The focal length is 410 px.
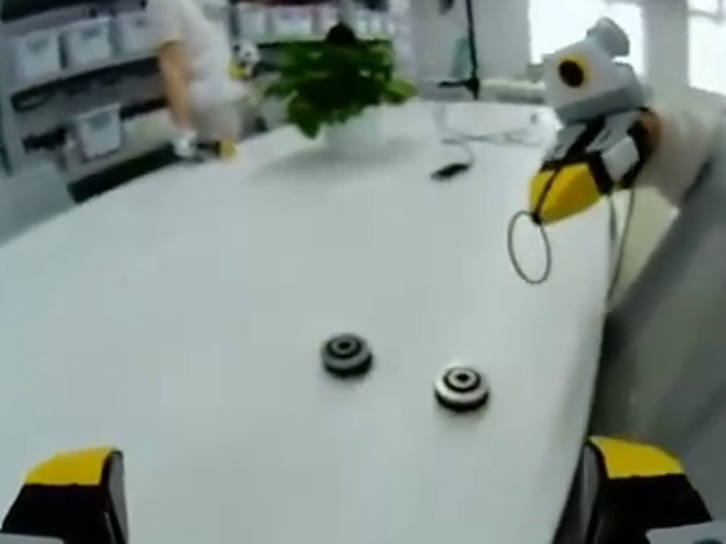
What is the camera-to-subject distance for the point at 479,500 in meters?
0.223

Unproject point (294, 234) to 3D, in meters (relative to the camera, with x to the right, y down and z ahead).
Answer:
(-0.102, -0.056, 0.598)

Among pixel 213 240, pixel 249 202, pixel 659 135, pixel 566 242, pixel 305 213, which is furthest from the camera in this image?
pixel 249 202

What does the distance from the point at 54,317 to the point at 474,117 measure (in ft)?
4.727

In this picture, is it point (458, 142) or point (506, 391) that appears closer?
point (506, 391)

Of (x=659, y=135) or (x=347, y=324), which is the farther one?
(x=347, y=324)

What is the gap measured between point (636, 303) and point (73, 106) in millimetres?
2918

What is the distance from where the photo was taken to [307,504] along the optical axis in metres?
0.230

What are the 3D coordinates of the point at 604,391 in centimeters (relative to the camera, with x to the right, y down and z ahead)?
(21.8, 10.9, 31.0)

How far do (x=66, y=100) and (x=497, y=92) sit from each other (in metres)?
3.260

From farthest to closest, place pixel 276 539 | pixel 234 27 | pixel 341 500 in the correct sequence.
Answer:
pixel 234 27 → pixel 341 500 → pixel 276 539

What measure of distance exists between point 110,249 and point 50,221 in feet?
1.416

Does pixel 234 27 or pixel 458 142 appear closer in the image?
pixel 458 142

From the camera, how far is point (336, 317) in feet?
1.347

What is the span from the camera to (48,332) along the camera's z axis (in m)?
0.405

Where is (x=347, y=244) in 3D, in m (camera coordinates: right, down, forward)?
(-0.021, -0.038, 0.554)

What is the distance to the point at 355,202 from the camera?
69.9 centimetres

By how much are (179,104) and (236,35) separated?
5.159ft

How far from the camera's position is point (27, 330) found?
1.336 ft

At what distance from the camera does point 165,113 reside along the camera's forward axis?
89.60 inches

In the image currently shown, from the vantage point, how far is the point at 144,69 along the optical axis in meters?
2.319

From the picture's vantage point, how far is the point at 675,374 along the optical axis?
23.4 centimetres

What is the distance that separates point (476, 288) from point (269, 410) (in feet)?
0.836
